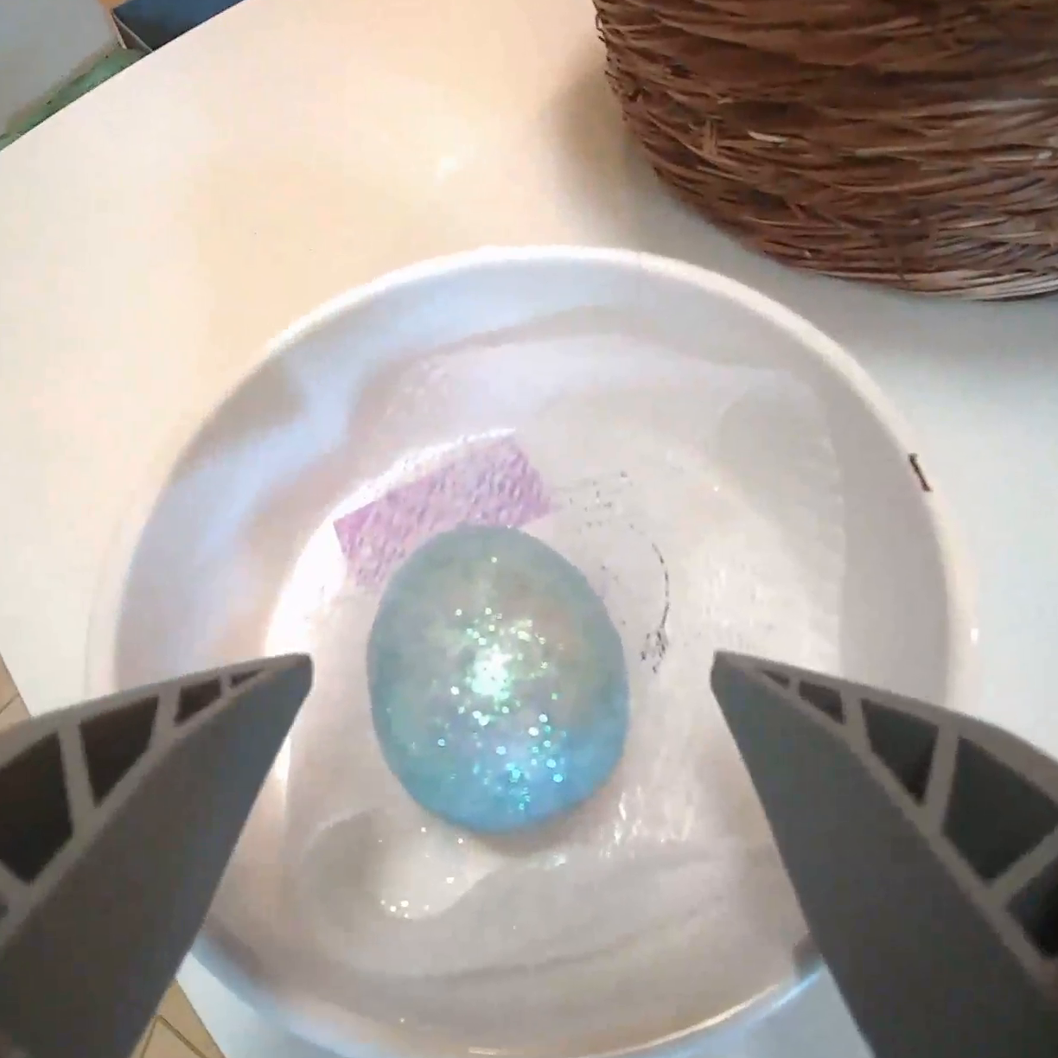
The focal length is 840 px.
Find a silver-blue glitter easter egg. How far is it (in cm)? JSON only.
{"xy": [490, 658], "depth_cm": 11.4}
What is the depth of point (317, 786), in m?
0.152
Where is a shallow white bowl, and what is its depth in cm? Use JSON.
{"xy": [736, 491], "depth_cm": 16.7}
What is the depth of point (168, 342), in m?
0.238
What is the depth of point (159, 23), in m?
1.362
